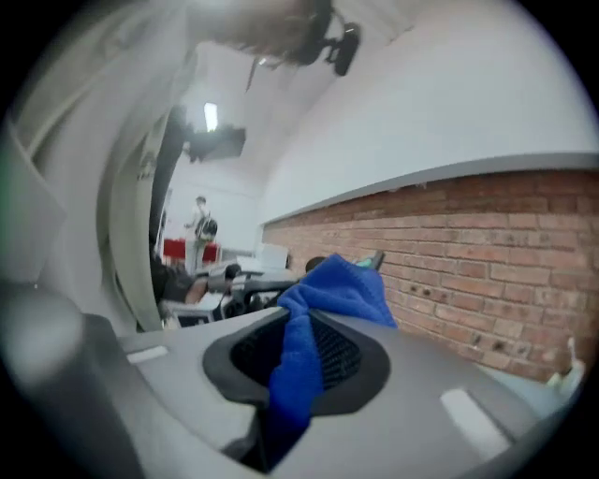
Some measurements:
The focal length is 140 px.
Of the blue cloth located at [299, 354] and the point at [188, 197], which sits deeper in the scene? point at [188, 197]
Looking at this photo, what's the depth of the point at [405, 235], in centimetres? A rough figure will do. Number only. 57
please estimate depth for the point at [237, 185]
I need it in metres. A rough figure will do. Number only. 3.65
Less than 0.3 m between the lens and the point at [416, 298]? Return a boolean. false
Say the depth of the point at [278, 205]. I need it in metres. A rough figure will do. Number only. 2.06
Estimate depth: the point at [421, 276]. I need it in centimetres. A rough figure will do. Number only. 48
